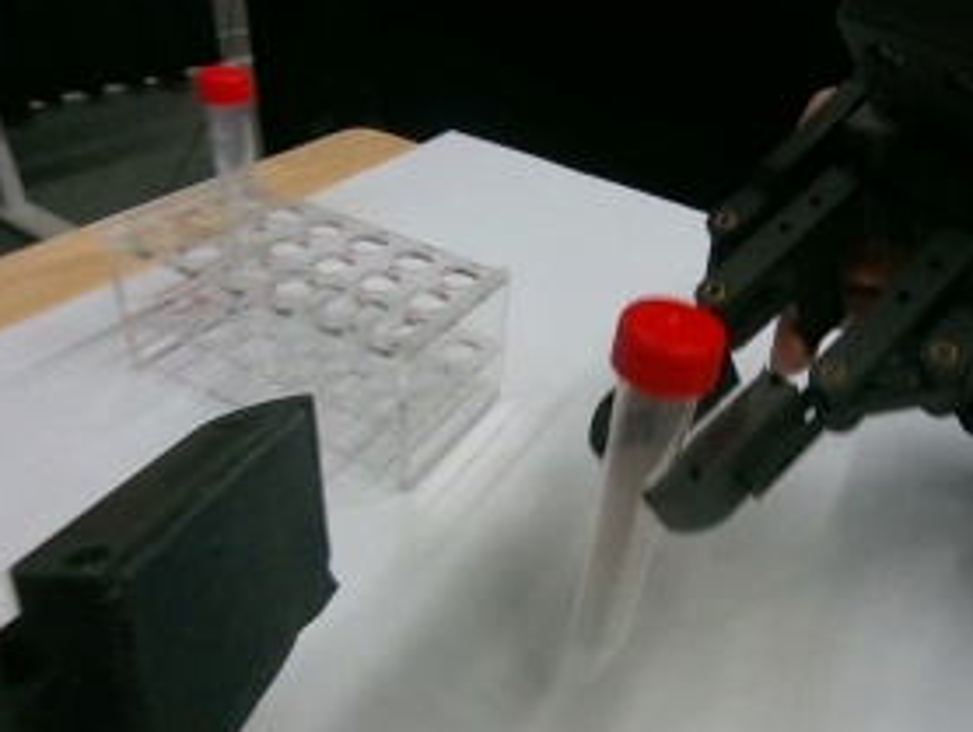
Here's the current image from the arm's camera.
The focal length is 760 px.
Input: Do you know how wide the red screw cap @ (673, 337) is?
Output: about 1.9 cm
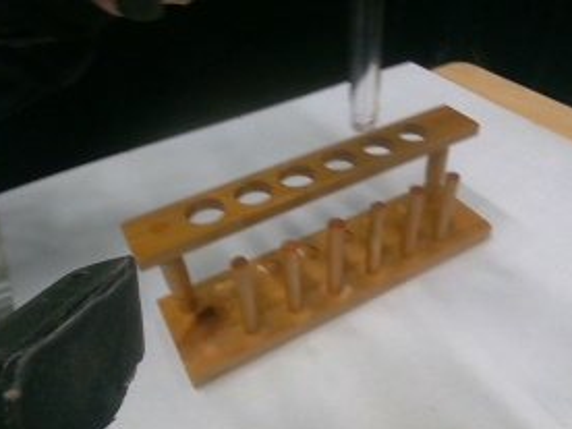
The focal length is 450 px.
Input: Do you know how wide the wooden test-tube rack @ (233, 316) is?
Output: about 10.2 cm
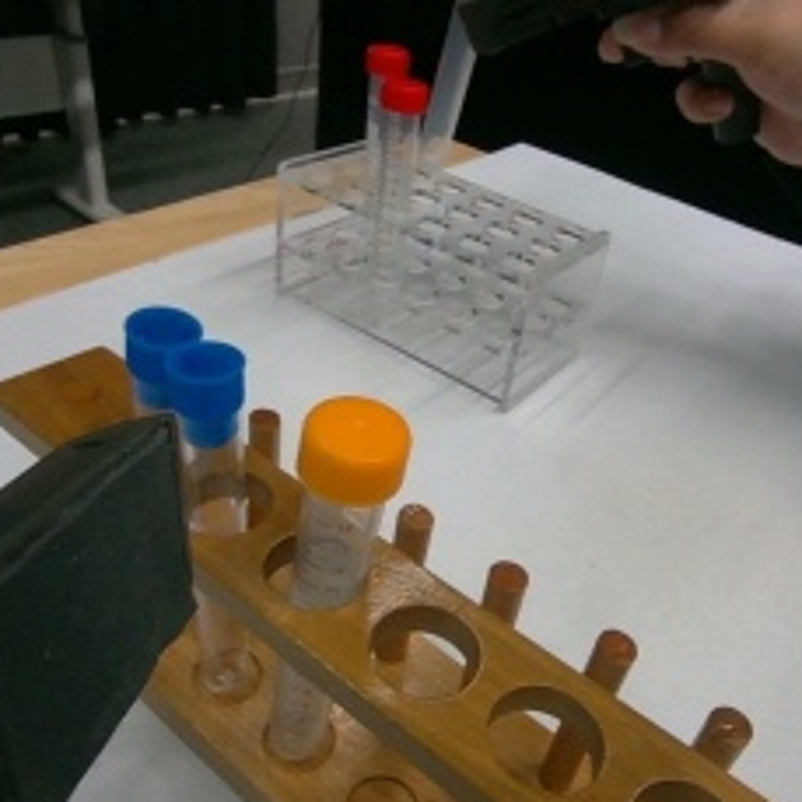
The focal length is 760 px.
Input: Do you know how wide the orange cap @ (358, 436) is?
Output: about 2.0 cm
